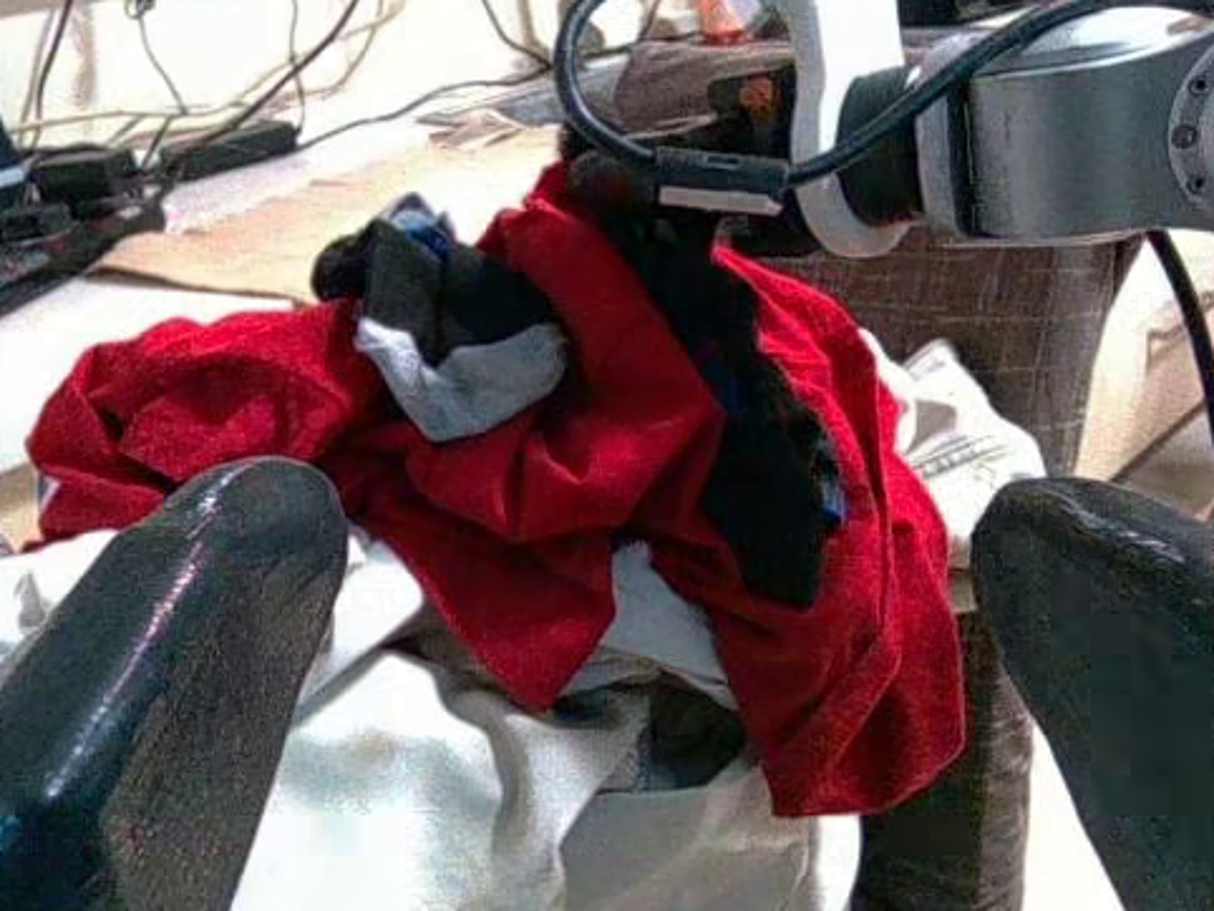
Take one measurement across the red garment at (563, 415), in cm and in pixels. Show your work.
True size ≈ 13.5 cm
Opposite edges: (473, 651), (622, 261)
Apparent size = sqrt((622 - 473)^2 + (651 - 261)^2) = 417 px
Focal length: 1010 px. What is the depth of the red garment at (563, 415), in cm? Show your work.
Distance from the camera = focal length * true size / apparent size = 1010 * 13.5 / 417 = 32.7 cm
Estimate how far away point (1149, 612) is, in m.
0.076
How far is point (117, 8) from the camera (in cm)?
92.7
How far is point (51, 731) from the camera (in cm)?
5.9
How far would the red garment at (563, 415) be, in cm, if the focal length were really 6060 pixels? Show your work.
Distance from the camera = focal length * true size / apparent size = 6060 * 13.5 / 417 = 196.2 cm
